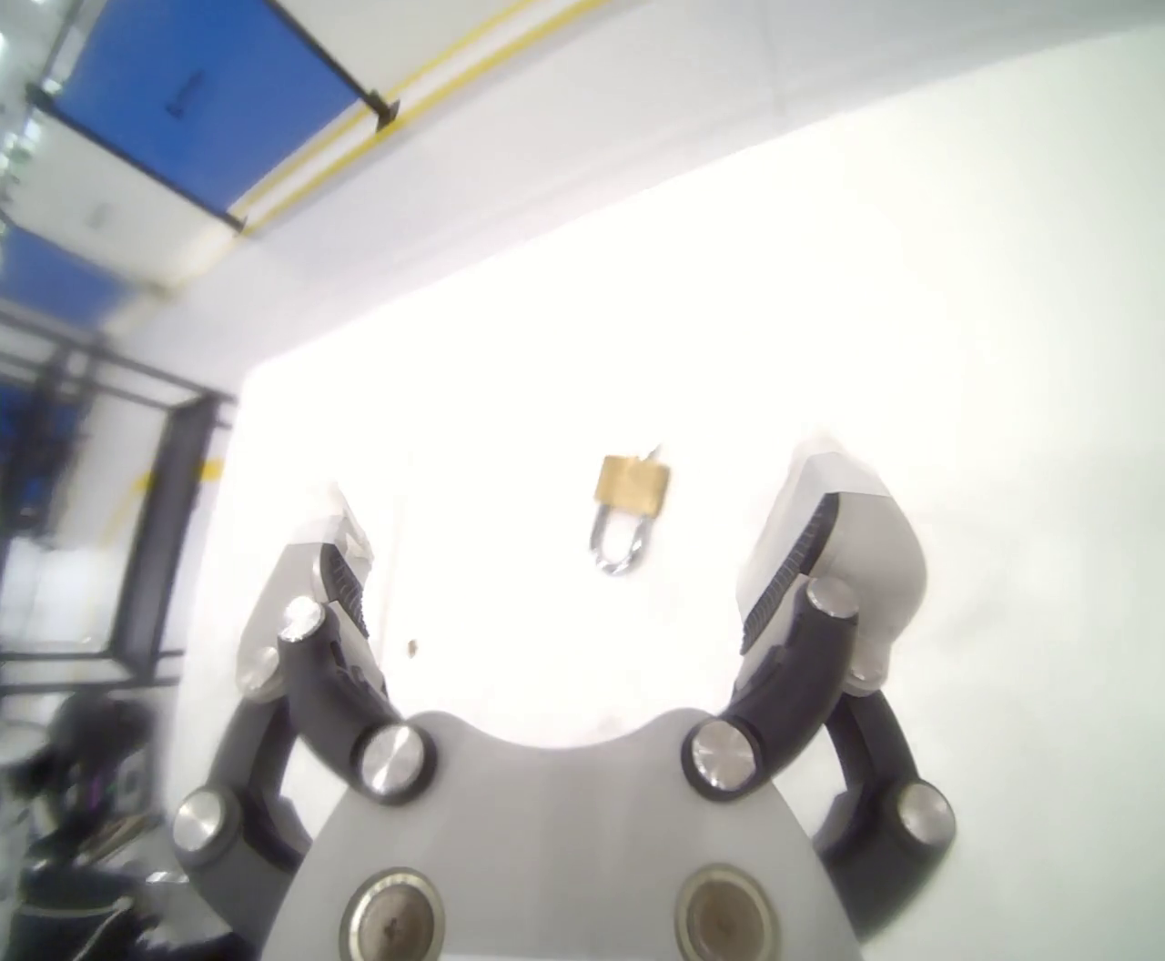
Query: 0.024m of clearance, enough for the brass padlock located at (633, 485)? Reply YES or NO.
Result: NO
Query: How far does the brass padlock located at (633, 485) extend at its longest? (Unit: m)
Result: 0.078m
